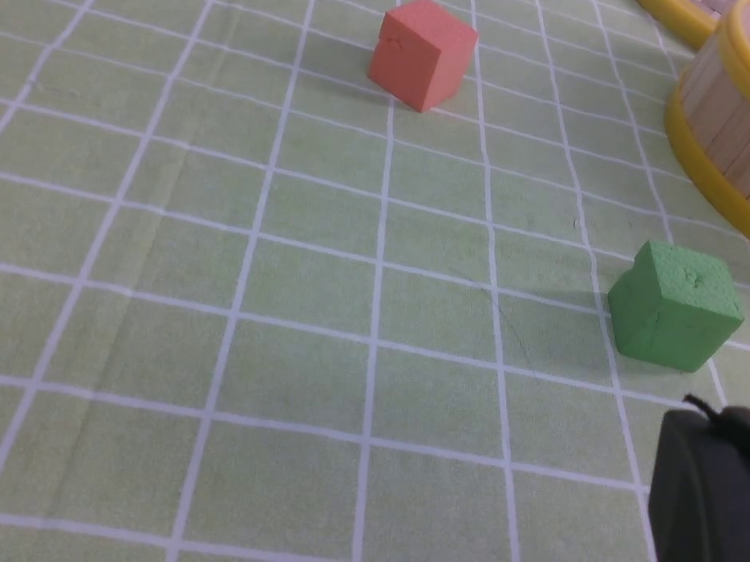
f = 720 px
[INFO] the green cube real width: 52 mm
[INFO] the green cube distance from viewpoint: 264 mm
